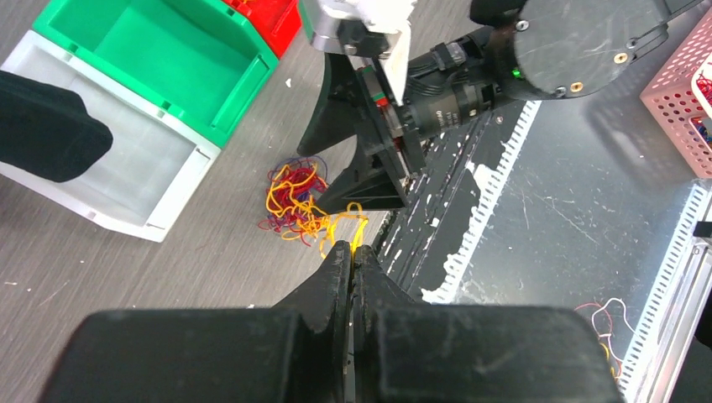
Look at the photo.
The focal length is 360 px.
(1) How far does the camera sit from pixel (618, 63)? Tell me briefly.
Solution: Pixel (618, 63) appears at a camera distance of 17 centimeters.
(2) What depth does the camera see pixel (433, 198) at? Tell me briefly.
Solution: From the lens, pixel (433, 198) is about 50 centimeters away.
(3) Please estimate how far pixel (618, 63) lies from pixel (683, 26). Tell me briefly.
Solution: The real-world distance between pixel (618, 63) and pixel (683, 26) is approximately 66 centimeters.
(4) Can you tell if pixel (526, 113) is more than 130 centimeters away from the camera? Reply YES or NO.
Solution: NO
